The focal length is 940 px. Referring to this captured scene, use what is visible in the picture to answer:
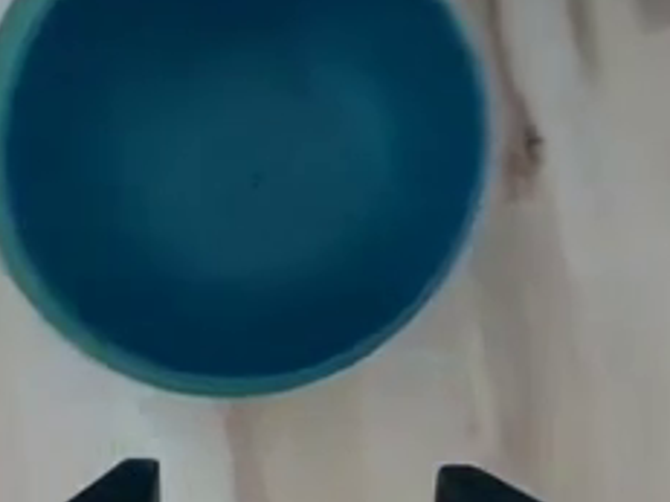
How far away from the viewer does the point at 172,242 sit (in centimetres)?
34.1

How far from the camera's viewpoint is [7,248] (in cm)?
28.1

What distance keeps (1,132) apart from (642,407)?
0.276 metres

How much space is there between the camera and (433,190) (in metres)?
0.332

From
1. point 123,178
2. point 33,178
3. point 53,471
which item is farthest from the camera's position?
point 53,471

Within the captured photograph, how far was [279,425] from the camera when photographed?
0.387m

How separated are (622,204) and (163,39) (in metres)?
0.202

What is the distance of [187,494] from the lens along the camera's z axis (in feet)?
1.248

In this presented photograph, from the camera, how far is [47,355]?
38.2cm

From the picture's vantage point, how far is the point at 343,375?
0.392 metres

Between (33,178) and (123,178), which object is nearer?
(33,178)

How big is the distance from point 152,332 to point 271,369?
0.042 m

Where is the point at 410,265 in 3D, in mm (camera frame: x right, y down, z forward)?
(24, 5, 326)

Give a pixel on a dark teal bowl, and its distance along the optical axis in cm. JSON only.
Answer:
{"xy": [236, 134], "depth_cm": 34.9}

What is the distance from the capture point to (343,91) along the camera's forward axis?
1.136ft

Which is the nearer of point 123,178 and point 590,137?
point 123,178

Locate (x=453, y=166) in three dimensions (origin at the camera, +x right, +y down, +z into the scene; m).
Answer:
(0.039, -0.027, 0.327)

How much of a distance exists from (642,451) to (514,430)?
53mm
